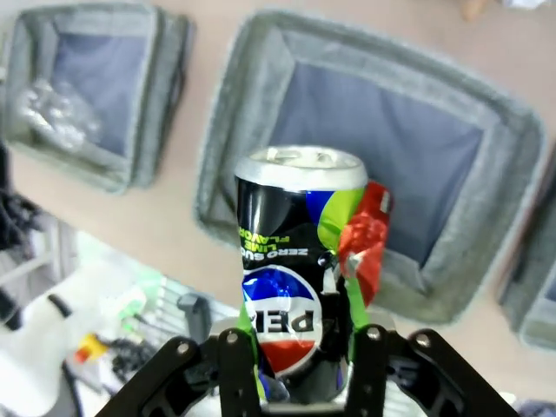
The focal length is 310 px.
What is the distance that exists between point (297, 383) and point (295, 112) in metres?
0.264

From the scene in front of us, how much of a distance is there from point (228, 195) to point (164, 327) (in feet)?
1.441

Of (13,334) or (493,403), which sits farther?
(13,334)

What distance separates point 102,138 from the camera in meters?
0.386

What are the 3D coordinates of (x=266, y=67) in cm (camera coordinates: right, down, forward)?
(-1.0, -14.9, 30.0)

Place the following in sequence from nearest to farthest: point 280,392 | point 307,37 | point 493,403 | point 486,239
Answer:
point 493,403, point 280,392, point 486,239, point 307,37

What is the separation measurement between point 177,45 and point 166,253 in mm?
265

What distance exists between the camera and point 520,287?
0.868 feet

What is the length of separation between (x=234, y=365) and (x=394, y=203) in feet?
0.870

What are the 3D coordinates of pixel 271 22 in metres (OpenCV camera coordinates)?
(-0.004, -0.176, 0.255)

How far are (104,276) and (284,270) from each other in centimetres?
58.3

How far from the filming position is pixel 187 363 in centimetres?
9.5

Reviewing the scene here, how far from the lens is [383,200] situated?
274 millimetres

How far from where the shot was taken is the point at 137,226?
0.415 meters

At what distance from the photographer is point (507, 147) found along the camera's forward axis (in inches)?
9.96

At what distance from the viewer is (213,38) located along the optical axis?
1.045ft

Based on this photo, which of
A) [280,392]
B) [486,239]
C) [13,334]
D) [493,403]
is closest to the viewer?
[493,403]

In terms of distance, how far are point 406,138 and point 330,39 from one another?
0.123m

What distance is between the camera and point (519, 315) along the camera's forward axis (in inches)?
9.73

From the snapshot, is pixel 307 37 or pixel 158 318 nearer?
pixel 307 37

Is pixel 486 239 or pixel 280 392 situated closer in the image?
pixel 280 392

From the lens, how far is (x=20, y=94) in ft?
1.140

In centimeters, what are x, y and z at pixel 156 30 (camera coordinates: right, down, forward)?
(-11.5, -17.8, 25.8)
